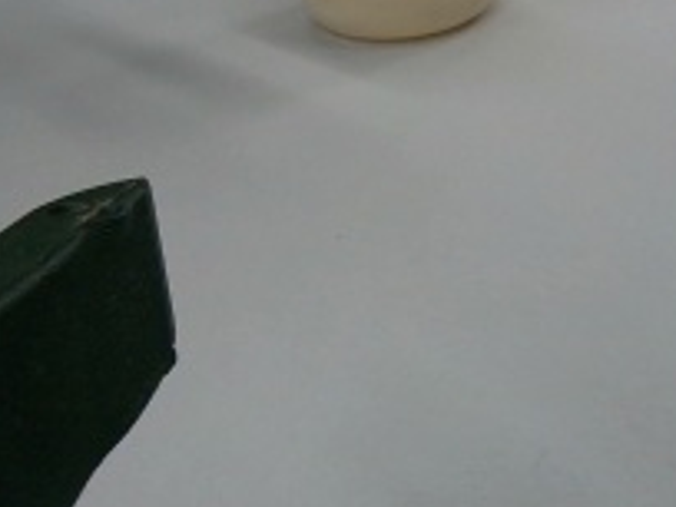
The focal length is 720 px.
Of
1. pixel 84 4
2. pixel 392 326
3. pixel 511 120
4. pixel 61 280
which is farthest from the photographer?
pixel 84 4

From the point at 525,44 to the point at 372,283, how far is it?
0.575ft

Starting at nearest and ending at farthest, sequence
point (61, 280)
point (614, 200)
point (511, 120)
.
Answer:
1. point (61, 280)
2. point (614, 200)
3. point (511, 120)

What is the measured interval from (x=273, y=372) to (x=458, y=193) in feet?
0.295

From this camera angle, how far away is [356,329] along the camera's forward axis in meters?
0.200

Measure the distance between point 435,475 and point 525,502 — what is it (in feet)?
0.068

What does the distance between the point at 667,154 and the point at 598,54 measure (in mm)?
90

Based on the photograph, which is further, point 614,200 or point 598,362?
point 614,200

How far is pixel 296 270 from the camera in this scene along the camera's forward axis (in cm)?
22.5

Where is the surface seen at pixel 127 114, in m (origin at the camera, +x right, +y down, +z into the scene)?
(-0.088, -0.060, 0.329)

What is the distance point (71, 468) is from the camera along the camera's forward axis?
0.078 m

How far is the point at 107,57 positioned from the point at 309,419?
0.888 feet

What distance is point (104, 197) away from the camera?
8.8 cm

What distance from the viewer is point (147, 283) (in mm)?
90

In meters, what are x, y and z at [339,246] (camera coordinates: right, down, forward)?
(0.002, -0.002, 0.231)

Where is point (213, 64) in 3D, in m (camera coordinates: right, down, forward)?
(-0.058, -0.091, 0.360)

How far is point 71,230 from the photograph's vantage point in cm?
8.0

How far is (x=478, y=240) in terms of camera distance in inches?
8.66

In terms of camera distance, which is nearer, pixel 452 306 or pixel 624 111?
pixel 452 306

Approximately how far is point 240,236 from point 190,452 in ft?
0.270

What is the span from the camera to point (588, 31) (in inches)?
12.96

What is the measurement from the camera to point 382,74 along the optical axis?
1.065 feet

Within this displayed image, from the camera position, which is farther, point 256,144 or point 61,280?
point 256,144
